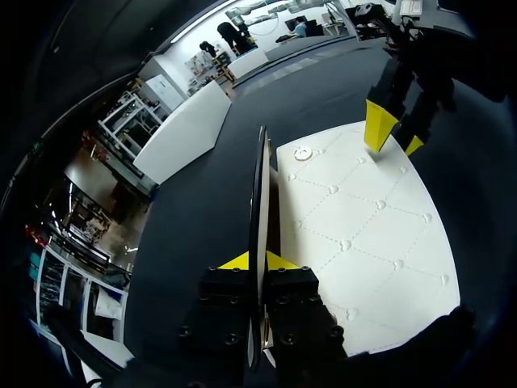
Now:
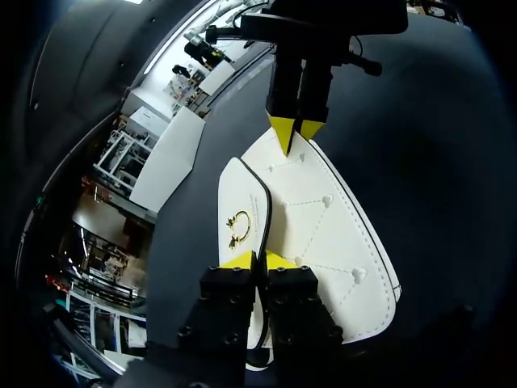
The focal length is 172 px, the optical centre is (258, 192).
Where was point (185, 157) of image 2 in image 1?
[209, 131]
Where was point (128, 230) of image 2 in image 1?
[116, 194]
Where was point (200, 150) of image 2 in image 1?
[225, 129]
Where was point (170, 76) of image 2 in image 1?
[195, 51]
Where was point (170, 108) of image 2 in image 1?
[187, 83]
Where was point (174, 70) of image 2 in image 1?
[201, 46]
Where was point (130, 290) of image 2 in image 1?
[107, 257]
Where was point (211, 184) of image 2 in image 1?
[240, 168]
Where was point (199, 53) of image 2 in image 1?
[232, 35]
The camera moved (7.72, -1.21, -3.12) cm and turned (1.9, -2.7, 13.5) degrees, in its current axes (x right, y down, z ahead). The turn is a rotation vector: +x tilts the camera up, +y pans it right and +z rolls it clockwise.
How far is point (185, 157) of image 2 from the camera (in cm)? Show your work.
Match in image 1: (209, 131)
Lens distortion: too large to triangulate
Depth by eye ≈ 52.7 cm
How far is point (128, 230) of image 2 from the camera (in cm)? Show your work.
Match in image 1: (116, 194)
Lens distortion: too large to triangulate
Depth by eye ≈ 328.6 cm
